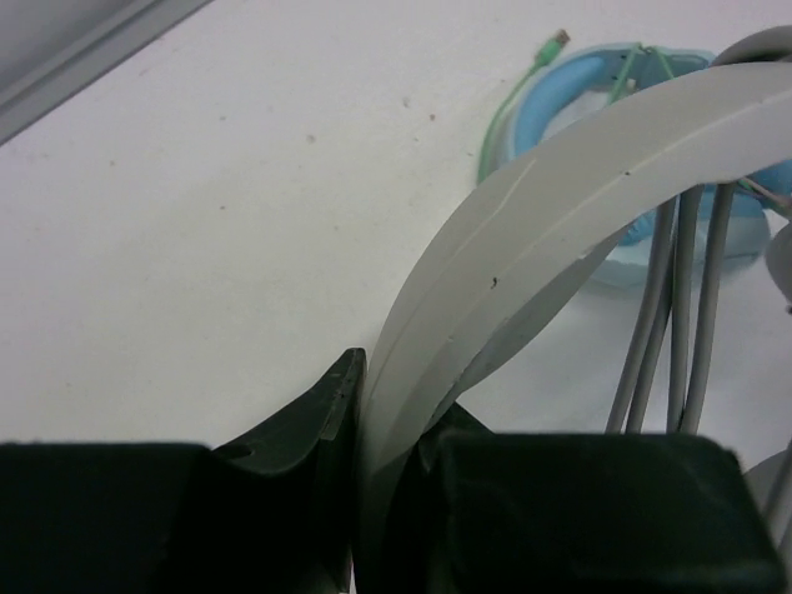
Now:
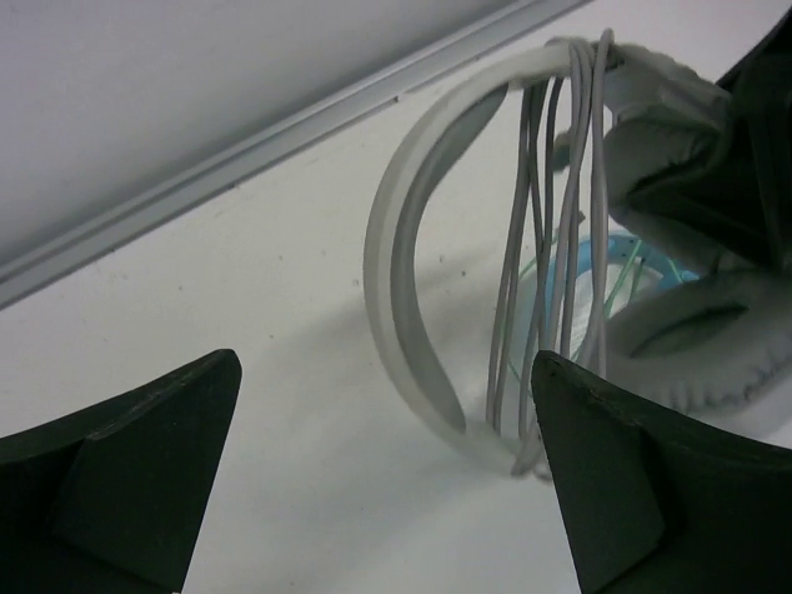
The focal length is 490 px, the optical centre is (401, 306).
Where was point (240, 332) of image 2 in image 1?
[187, 206]
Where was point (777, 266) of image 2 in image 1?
out of view
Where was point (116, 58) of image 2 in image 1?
out of view
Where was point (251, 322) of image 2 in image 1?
[198, 193]
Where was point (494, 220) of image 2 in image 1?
[464, 52]
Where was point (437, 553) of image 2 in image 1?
hidden
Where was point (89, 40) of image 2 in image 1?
out of view
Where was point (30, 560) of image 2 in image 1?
on the gripper
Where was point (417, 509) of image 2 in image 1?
hidden
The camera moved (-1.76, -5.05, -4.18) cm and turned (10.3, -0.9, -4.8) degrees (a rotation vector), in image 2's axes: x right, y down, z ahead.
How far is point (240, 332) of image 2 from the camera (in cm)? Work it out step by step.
Match in image 1: (187, 206)
Lens distortion: small
Without the rotation = (187, 206) rotated by (-10.3, 0.9, 4.8) degrees = (206, 279)
Shift in y = 279 - 332 = -53 px
Pixels from centre = 279 - 306 = -27 px
Depth = (focal length × move down - pixels from centre × move ahead) / shift = (490 × (-5.05) - (-27) × (-4.18)) / (-53) = (-2474.5 - 112.86) / (-53) = -2587.36 / (-53) = 48.8 cm
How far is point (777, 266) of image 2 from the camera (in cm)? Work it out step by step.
Match in image 1: out of view, so can't triangulate
Estimated depth ≈ 20.9 cm
